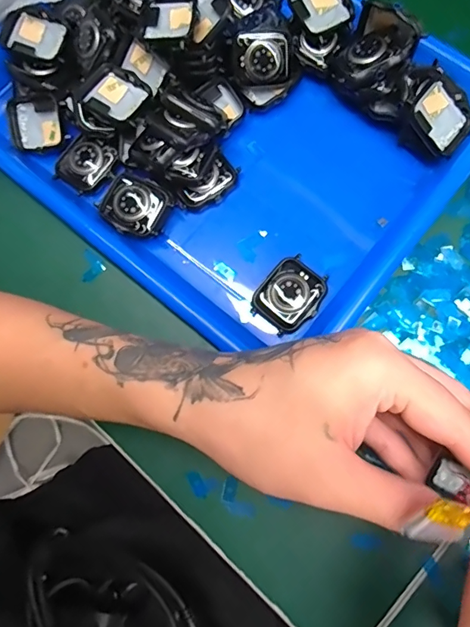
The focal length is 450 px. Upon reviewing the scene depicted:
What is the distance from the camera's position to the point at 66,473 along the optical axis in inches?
19.51

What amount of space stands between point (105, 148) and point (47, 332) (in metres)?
0.154

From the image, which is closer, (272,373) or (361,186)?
(272,373)

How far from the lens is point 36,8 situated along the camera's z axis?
320 mm

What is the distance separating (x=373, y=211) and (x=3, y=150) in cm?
27.4

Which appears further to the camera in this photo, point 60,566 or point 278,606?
point 60,566

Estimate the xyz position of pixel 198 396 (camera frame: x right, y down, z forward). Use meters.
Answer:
(-0.015, 0.034, 0.187)

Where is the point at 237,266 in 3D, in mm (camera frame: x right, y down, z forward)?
(2, -32, 302)

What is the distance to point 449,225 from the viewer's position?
291mm

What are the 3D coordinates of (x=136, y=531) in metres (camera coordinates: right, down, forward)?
(-0.082, 0.184, 0.393)

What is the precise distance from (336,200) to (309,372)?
6.83 inches

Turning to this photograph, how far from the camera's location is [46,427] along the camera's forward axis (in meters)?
1.046

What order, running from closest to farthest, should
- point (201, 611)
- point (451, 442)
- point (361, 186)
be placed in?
point (451, 442) < point (361, 186) < point (201, 611)

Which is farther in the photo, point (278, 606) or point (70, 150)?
point (70, 150)

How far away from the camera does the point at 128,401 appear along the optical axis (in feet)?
0.654

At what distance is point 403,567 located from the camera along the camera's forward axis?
0.261m

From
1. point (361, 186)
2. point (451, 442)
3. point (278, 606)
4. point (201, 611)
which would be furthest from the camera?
point (201, 611)

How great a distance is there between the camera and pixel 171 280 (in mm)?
301

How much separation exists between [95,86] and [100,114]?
0.75 inches

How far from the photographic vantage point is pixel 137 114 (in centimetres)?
30.1

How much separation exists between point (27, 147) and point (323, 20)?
0.232 metres

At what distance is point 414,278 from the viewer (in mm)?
288
